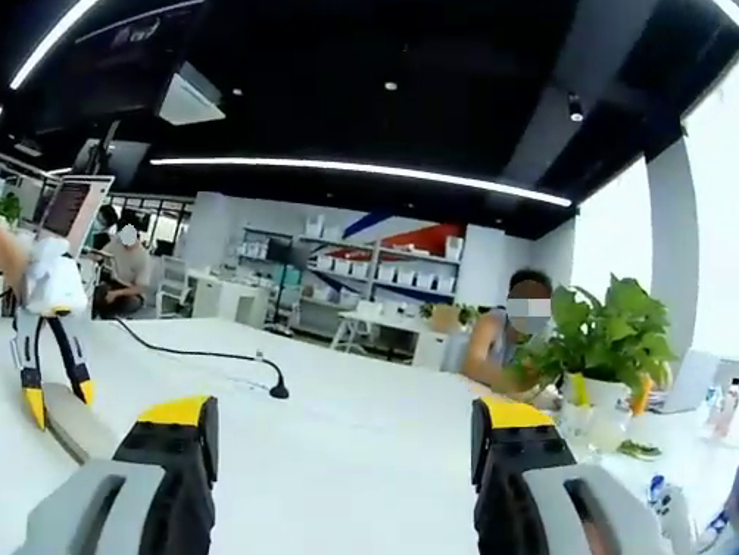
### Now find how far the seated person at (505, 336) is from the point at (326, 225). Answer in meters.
4.62 metres.

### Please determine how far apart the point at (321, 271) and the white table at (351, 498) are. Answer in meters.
5.20 metres.

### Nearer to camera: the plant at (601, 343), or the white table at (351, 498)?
The white table.

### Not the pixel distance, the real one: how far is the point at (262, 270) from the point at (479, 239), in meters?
3.82 metres.

